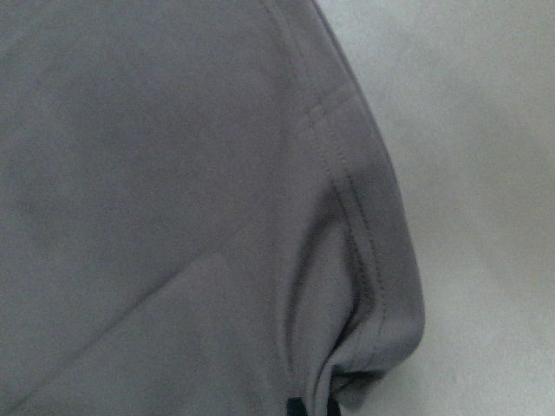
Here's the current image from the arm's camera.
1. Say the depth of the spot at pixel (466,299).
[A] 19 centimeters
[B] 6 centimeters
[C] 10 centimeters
[A]
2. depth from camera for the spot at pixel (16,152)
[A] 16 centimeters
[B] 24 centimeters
[B]
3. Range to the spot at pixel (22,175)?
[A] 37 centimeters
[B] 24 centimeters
[B]
